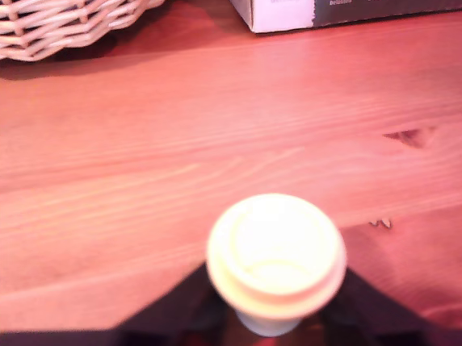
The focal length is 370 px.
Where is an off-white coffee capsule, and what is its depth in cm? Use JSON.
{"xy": [276, 256], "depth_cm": 9.1}
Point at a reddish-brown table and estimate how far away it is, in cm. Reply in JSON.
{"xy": [237, 118], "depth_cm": 19.1}
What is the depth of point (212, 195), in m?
0.160
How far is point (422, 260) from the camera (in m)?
0.143
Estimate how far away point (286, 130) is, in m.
0.187
